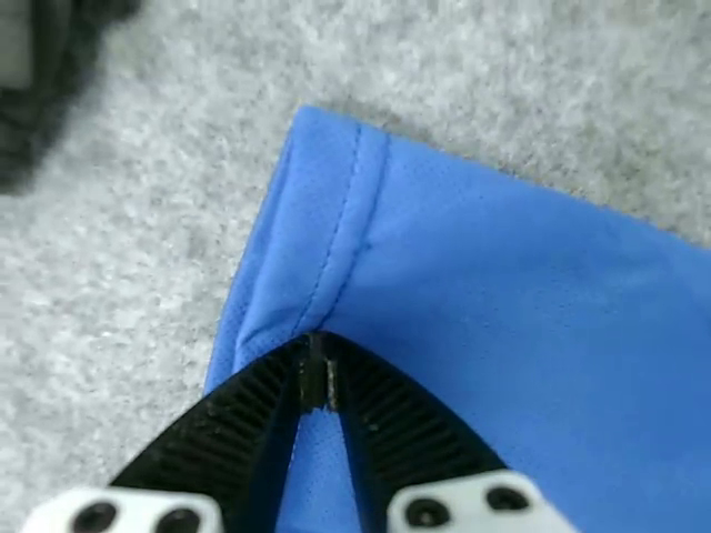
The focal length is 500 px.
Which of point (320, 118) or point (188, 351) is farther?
point (188, 351)

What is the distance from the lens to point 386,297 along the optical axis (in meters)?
0.115

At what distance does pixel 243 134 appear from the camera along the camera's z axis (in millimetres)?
105

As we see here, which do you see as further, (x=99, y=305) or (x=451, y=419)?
(x=99, y=305)

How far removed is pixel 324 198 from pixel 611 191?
62mm

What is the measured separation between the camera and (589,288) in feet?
0.374

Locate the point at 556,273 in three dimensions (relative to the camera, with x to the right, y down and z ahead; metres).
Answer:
(0.048, 0.003, 0.113)

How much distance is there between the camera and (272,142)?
105mm

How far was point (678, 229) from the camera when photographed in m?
0.113

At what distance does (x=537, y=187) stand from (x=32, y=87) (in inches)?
3.69

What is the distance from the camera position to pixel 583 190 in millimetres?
110

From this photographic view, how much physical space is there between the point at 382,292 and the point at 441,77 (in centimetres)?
4.7

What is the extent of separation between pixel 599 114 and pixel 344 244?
59 millimetres

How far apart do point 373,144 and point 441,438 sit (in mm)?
57

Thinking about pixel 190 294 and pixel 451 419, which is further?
pixel 190 294

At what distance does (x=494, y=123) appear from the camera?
0.105 m

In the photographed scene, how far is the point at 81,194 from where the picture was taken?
108 millimetres

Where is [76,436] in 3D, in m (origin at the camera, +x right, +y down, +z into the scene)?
(-0.068, 0.045, 0.129)

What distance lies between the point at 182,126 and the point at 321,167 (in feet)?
0.098

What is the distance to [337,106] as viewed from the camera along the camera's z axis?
103mm

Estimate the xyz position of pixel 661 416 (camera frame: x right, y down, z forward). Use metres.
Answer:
(0.077, 0.038, 0.123)
